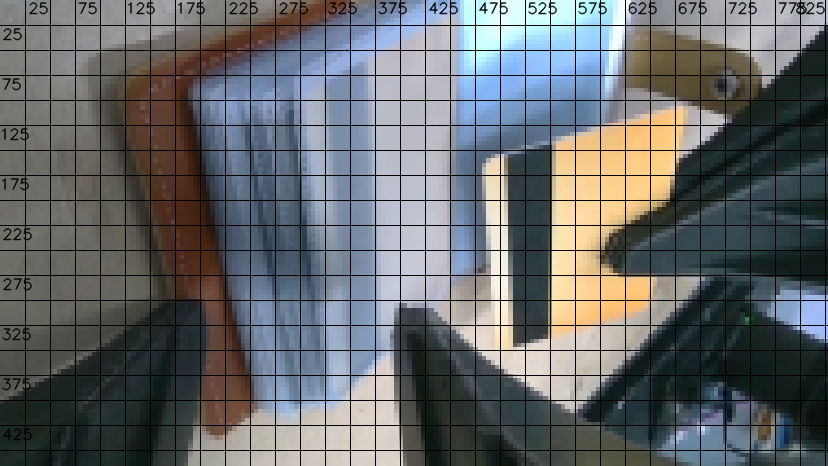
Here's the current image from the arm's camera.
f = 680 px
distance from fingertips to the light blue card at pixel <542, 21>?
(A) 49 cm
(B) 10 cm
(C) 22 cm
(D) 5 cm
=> (B)
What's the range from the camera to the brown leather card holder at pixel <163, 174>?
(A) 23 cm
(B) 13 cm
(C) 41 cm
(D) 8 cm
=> (B)
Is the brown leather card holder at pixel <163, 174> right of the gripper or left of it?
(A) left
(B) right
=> (A)
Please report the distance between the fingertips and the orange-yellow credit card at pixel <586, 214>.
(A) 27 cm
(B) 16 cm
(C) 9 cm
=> (C)
